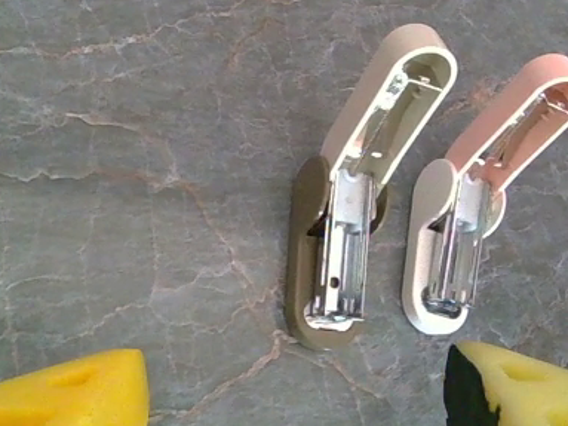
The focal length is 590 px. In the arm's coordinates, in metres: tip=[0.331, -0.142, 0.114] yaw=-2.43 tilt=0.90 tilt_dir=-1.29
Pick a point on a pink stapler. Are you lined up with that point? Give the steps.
Pink stapler: at (458, 207)
Spot straight below the gripper: (145, 373)
Error right in the image ≈ 0.112 m
Error up in the image ≈ 0.061 m
Image right, in the arm's axes = (cos(yaw), sin(yaw)) = (cos(-2.43), sin(-2.43)) = (-0.757, -0.653)
Image up, in the arm's axes = (-sin(yaw), cos(yaw)) = (0.653, -0.757)
Move = error right × image right + error up × image up = 0.112 × (-0.757, -0.653) + 0.061 × (0.653, -0.757) = (-0.045, -0.119) m
Target = tip + move = (0.331, -0.142) + (-0.045, -0.119) = (0.286, -0.261) m
Distance to move = √((-0.045)² + (-0.119)²) = 0.127 m
Lined up (within 0.02 m)? 0.127 ≥ 0.02, so no
